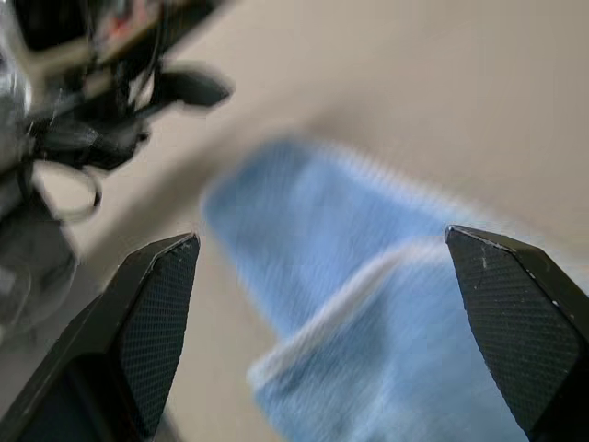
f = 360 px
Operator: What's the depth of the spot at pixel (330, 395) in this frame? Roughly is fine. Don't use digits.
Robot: fifteen centimetres
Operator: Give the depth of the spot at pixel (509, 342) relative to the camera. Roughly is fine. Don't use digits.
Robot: seven centimetres
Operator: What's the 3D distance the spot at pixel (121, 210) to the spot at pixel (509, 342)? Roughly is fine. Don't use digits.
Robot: thirty-one centimetres
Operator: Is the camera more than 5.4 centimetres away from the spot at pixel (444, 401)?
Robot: yes
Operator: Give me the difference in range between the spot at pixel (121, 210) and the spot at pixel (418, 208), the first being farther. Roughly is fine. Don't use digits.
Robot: fourteen centimetres
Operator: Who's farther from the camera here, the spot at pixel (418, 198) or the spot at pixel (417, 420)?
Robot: the spot at pixel (418, 198)
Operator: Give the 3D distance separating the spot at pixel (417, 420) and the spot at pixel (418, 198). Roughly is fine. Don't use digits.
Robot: ten centimetres
